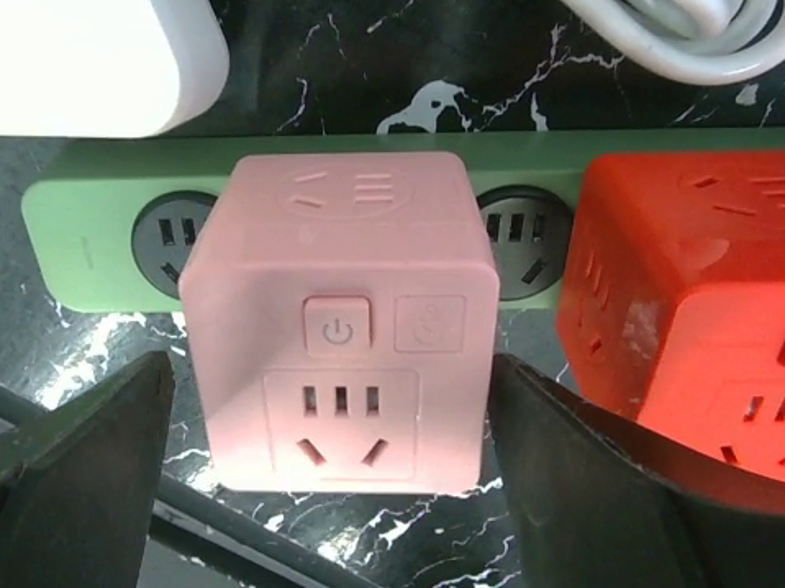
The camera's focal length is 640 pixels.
Looking from the camera, where would a wedge on the green power strip stop it from drifting sideways into the pink cube plug, right or left?
(A) right
(B) left

(A) right

Which direction, left or right, would you tug the green power strip to get it farther from the middle of the image?
(A) right
(B) left

(B) left

Suppose someone insists the green power strip is not farther from the camera than the pink cube plug. Are they wrong or right?
(A) right
(B) wrong

(B) wrong

Suppose a person claims the pink cube plug is farther from the lens than the green power strip. Is that person right or wrong?
(A) right
(B) wrong

(B) wrong

